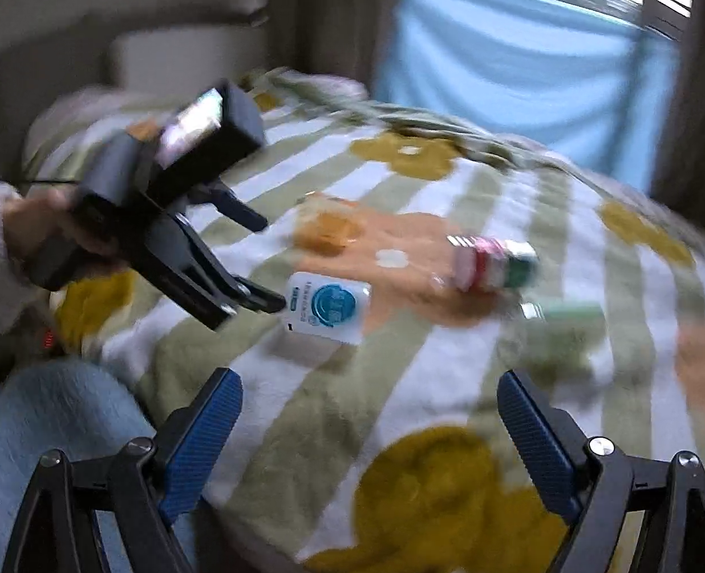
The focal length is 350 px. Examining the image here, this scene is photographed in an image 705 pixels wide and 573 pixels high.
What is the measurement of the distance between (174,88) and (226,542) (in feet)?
3.983

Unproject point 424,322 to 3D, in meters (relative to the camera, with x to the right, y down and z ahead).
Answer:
(0.074, 0.038, 0.362)

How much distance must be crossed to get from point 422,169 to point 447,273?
0.340 metres

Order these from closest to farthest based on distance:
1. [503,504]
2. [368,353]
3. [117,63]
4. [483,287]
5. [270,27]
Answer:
[503,504]
[368,353]
[483,287]
[117,63]
[270,27]

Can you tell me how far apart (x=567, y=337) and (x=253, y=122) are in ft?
1.038

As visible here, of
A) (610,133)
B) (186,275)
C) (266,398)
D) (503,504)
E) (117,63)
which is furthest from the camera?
(610,133)

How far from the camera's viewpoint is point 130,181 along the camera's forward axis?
16.2 cm

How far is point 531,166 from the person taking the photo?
2.329 ft

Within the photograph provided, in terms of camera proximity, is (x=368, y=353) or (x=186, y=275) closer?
(x=186, y=275)

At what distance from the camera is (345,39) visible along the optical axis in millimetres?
1021

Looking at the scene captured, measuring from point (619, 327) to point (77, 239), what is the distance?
1.804ft

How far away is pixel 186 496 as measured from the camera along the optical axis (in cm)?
7.1

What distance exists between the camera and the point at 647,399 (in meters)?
0.277

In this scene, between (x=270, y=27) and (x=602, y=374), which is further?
(x=270, y=27)

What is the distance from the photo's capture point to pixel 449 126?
2.608 feet

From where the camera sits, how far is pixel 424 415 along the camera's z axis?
27.2 cm

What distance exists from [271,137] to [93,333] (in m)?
0.589

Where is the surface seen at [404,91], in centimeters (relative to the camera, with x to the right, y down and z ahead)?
(20.1, -77.3, 123.1)

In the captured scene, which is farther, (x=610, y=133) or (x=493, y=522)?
(x=610, y=133)

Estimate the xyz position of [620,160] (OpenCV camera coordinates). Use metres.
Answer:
(0.962, -0.448, 0.932)

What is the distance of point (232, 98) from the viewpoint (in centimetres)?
16.0

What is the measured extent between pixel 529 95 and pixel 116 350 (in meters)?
1.329

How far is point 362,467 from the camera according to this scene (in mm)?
246
